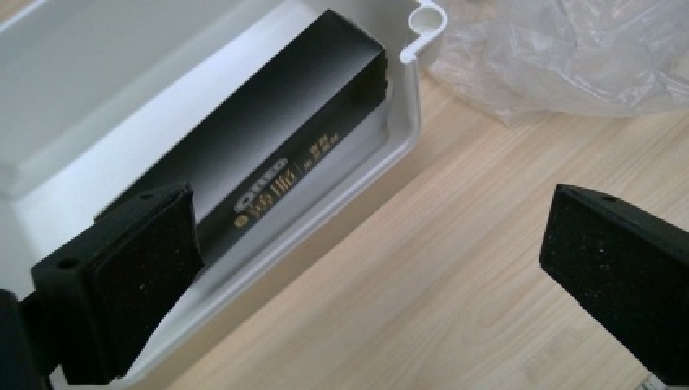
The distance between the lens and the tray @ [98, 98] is 278 millimeters.
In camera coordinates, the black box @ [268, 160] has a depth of 191 millimeters.
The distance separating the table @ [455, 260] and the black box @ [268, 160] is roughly 126 millimeters.
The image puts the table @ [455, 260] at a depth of 215 millimeters.
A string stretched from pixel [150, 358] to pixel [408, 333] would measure 149 millimeters.
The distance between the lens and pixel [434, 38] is 173 millimeters.
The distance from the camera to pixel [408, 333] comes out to 206 millimeters.
